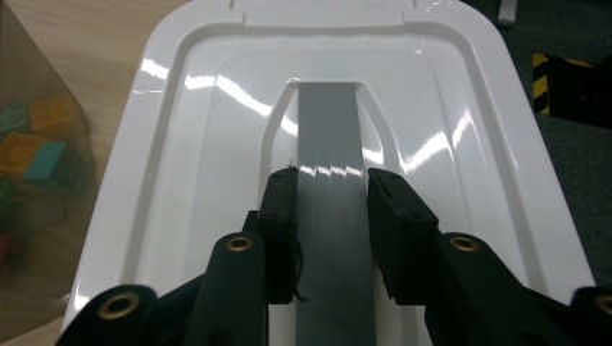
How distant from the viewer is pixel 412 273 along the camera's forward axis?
2.91 inches

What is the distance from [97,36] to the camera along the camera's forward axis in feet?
1.162

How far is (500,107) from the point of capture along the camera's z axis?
0.119 meters

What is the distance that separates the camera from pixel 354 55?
0.503ft

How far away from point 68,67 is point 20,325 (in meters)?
0.254

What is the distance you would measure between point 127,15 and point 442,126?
0.406 metres

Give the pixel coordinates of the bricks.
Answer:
(36, 144)

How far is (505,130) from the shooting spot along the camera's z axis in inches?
4.39

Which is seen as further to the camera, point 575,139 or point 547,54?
point 547,54

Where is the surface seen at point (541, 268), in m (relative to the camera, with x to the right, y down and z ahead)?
(0.067, 0.027, 0.088)

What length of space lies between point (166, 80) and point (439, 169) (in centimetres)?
11.7

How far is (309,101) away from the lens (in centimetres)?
12.7

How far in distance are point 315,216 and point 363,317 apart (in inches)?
1.19

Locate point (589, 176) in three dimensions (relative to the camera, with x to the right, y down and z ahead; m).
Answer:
(0.954, 0.013, 1.046)

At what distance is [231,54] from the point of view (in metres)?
0.156

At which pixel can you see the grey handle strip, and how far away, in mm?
[328,123], 118 mm

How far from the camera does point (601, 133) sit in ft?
3.720

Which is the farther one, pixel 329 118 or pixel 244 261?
pixel 329 118

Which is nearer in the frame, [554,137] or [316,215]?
[316,215]
